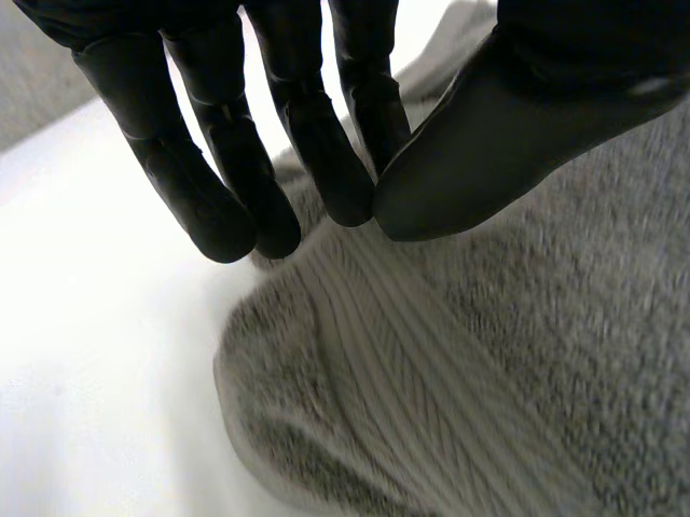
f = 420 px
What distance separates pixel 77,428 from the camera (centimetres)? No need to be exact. 24 cm
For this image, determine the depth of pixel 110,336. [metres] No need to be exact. 0.27 m
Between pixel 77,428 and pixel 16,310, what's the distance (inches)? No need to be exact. 6 in
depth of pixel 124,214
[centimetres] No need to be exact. 36 cm
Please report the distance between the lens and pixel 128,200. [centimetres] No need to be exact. 37 cm
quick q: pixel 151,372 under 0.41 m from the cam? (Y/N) Y
